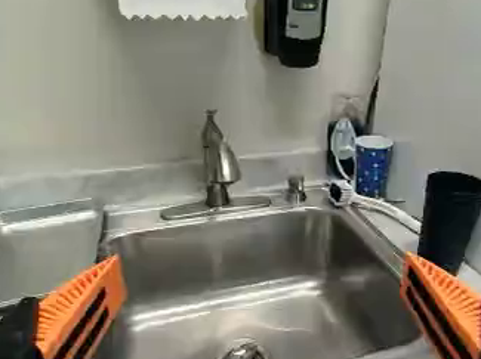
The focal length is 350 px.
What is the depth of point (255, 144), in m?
0.920
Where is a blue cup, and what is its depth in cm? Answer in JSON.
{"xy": [372, 167], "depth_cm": 82.6}
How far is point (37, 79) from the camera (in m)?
0.722
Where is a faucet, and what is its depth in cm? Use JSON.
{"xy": [218, 167], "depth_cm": 58.9}
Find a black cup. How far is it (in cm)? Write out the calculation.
Position in the image: (453, 220)
Edge pixels: (423, 212), (473, 228)
Size in the image = sqrt((473 - 423)**2 + (228 - 212)**2) = 52 px
Actual size ~ 8.2 cm
Distance from the camera = focal length * actual size / size in the image = 350 * 8.2 / 52 = 55.2 cm
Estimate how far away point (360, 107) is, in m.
0.909
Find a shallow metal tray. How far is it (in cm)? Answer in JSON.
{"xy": [17, 262], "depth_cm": 67.7}
